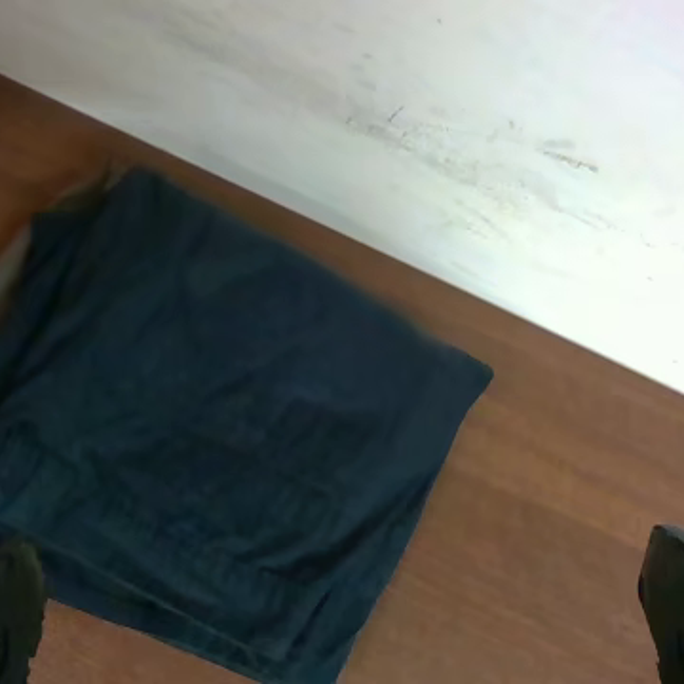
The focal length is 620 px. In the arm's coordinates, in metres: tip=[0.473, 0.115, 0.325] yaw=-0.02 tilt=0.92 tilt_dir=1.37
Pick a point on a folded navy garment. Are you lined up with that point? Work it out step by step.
Folded navy garment: at (215, 456)
Going straight down, the gripper lands at: (230, 614)
Gap right in the image ≈ -0.017 m
Gap up in the image ≈ 0.089 m
Image right, in the arm's axes = (cos(yaw), sin(yaw)) = (cos(-0.02), sin(-0.02)) = (1.000, -0.020)
Image up, in the arm's axes = (-sin(yaw), cos(yaw)) = (0.020, 1.000)
Move = gap right × image right + gap up × image up = -0.017 × (1.000, -0.020) + 0.089 × (0.020, 1.000) = (-0.015, 0.089) m
New position = tip + move = (0.473, 0.115) + (-0.015, 0.089) = (0.458, 0.204) m
Length of the move = √((-0.015)² + 0.089²) = 0.090 m
Lined up (within 0.02 m)? 0.090 ≥ 0.02, so no
